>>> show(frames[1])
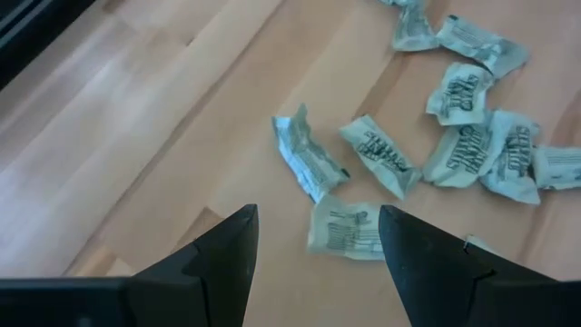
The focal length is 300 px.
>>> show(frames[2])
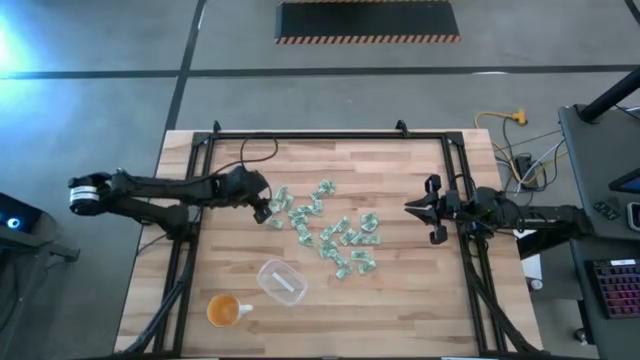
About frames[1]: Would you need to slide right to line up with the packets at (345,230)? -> yes
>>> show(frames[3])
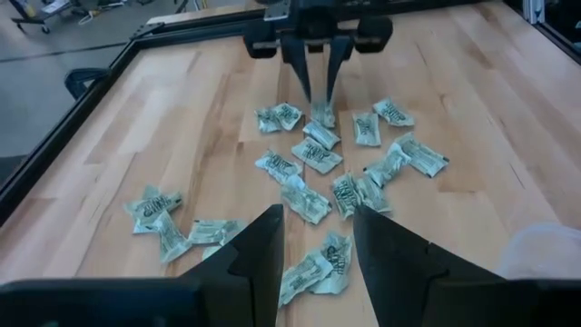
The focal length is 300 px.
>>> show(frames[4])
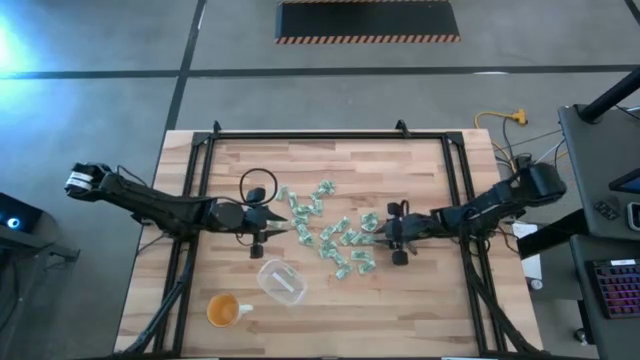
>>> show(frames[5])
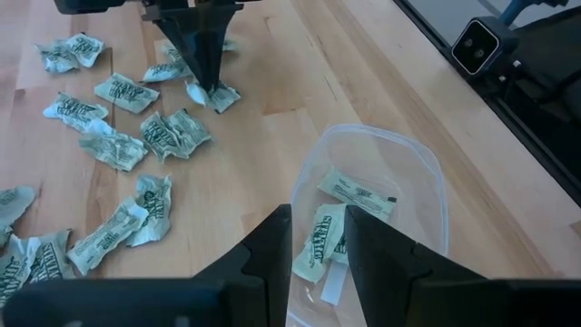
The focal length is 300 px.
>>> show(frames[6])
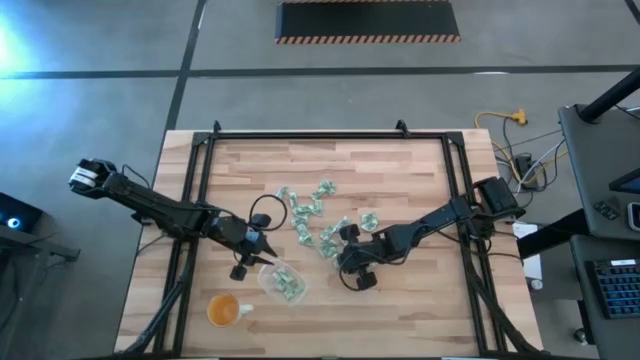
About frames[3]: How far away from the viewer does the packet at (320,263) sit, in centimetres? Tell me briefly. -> The depth of the packet at (320,263) is 24.7cm.
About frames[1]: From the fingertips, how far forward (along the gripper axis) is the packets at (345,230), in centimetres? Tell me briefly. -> Looking down the gripper's axis, the fingertips are behind the packets at (345,230) by 4.6cm.
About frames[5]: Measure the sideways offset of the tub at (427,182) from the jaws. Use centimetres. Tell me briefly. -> Measured left/right from the fingertips, the tub at (427,182) sits 10.5cm to the right.
